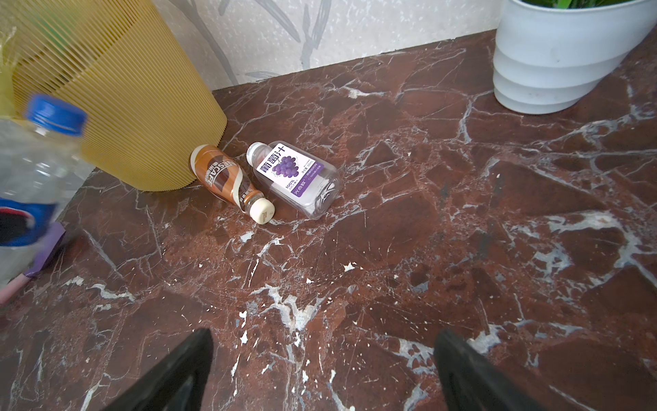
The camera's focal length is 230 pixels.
Is the cream cap near column 261, row 211 within a radius of 50 centimetres around the gripper fingertips? Answer in JSON. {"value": true}
Is the purple grape label near column 295, row 178 within a radius of 53 centimetres around the gripper fingertips? Answer in JSON. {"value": true}
